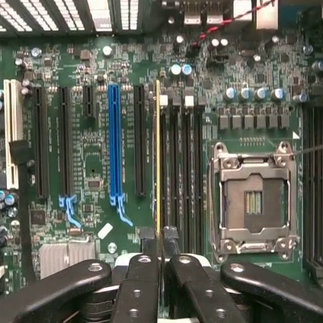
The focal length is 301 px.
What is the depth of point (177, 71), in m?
0.244
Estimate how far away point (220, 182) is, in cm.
25.0
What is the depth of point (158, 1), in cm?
22.8
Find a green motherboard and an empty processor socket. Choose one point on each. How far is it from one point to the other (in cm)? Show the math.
Green motherboard: at (88, 163), depth ≈ 25.1 cm
Empty processor socket: at (251, 201), depth ≈ 25.3 cm
Gap across the image ≈ 14.2 cm
Depth gap = 25.3 - 25.1 = 0.2 cm
Total distance = √(gap across the image² + depth gap²) = √(14.2² + 0.2²) = 14.2 cm
